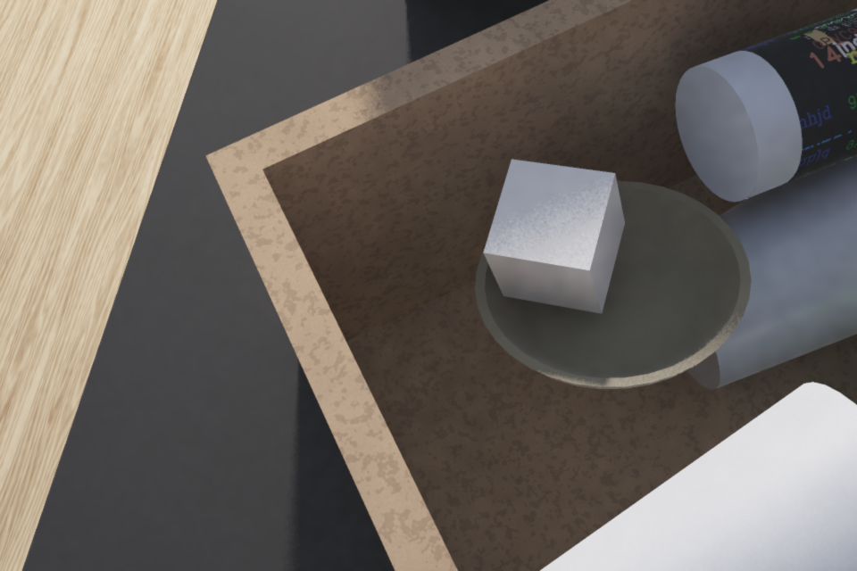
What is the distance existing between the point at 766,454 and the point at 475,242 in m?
0.165

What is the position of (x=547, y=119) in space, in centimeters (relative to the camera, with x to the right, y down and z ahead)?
(3.9, -5.4, 36.0)

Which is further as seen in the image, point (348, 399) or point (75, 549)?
point (75, 549)

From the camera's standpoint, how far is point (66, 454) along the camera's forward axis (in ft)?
1.364

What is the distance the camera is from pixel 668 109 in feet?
1.273

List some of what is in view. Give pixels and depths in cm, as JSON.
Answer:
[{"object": "bowl", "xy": [646, 302], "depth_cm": 34.4}]

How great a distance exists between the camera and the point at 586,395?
397 mm

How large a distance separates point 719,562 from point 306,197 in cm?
16.3

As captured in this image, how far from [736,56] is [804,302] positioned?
0.079m

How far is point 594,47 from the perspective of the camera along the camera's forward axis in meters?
0.341

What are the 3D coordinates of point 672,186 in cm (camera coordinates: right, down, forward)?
(9.6, -3.9, 43.4)

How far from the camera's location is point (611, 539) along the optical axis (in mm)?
265

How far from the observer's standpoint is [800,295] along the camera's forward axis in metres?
0.345

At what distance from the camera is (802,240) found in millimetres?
347

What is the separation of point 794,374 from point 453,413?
122 millimetres

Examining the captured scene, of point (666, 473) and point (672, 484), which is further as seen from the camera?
point (666, 473)

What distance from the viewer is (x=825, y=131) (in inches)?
12.76

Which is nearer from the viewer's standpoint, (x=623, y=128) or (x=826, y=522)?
(x=826, y=522)
